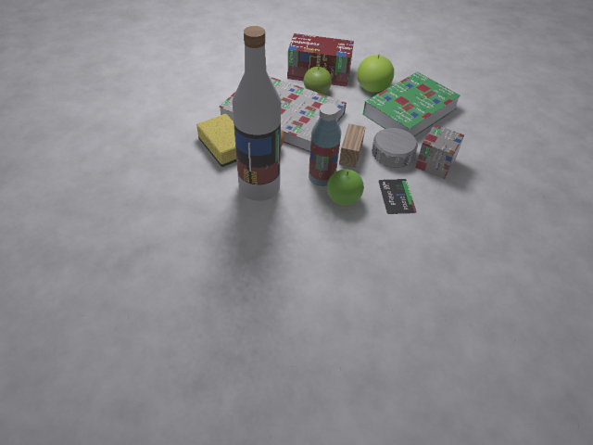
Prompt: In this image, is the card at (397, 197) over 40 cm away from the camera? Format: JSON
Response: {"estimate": true}

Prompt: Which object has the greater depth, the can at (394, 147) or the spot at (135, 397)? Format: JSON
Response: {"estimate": "can at (394, 147)"}

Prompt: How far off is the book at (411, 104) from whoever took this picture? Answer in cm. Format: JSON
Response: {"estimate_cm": 103.5}

